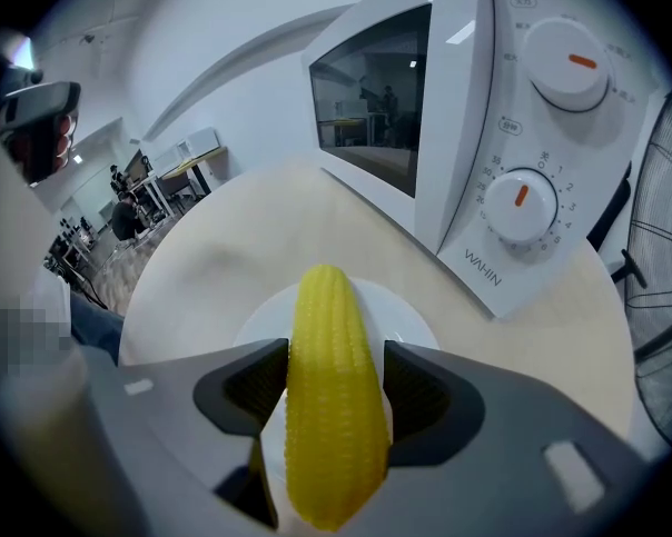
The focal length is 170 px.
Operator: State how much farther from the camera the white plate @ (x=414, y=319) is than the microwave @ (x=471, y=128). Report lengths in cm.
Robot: 6.1 cm
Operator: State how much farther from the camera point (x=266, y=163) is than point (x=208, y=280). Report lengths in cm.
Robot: 28.6 cm
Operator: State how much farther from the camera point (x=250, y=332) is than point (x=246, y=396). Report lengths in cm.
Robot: 7.0 cm
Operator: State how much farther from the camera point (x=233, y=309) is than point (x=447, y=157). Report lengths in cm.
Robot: 7.1 cm
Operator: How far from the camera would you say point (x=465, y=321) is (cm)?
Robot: 12.3 cm
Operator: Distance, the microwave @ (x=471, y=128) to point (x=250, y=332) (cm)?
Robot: 20.3 cm
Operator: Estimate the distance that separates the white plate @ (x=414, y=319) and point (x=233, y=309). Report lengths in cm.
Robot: 16.5 cm
